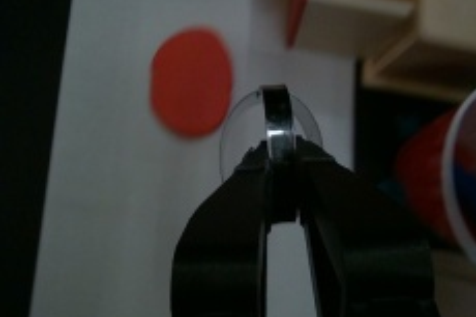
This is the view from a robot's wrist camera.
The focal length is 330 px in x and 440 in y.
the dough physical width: 6.9 cm
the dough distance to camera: 28.8 cm
